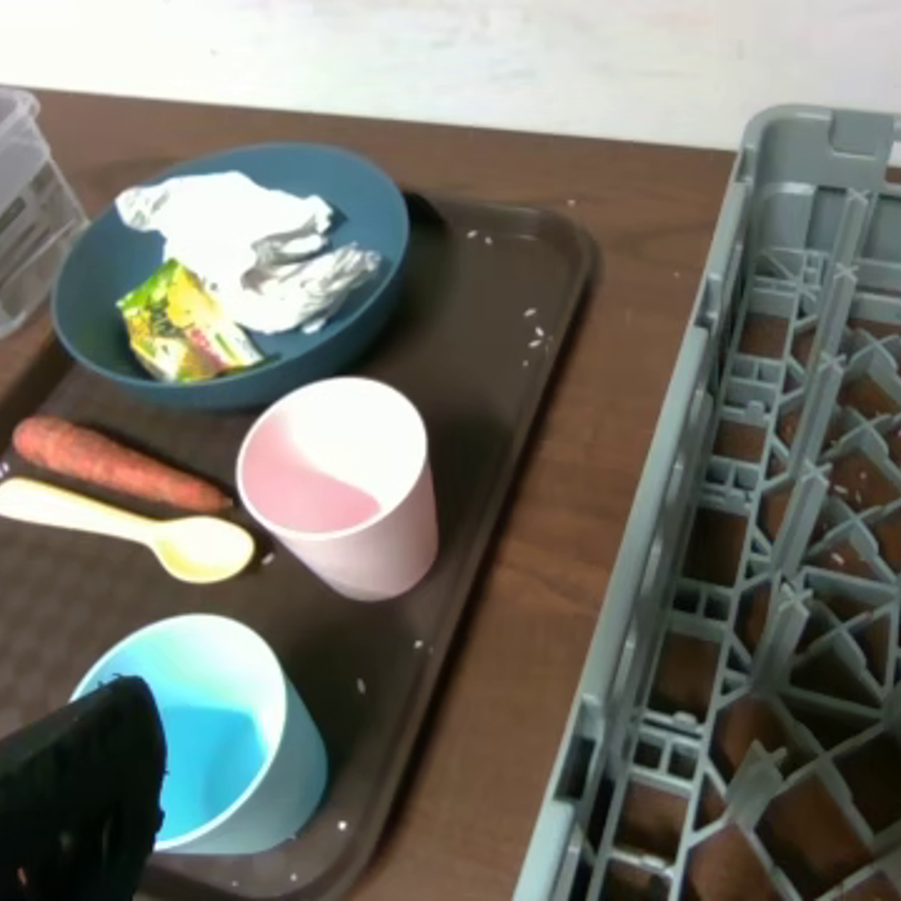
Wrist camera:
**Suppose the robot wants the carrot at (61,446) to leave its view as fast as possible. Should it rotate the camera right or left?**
right

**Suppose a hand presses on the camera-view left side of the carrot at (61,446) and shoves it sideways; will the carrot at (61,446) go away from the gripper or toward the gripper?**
toward the gripper

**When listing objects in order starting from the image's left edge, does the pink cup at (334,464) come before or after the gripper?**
before

